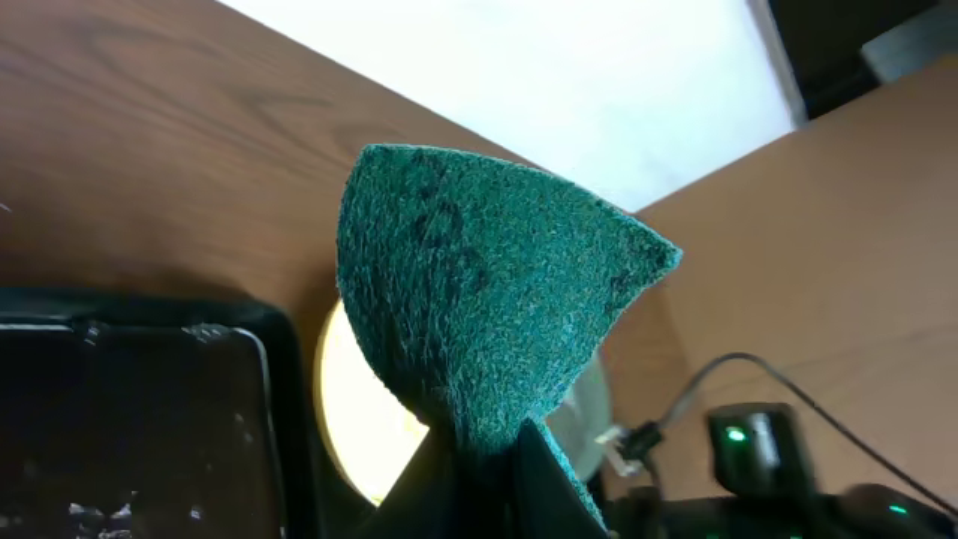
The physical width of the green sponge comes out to 6 cm.
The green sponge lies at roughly 9 cm from the camera.
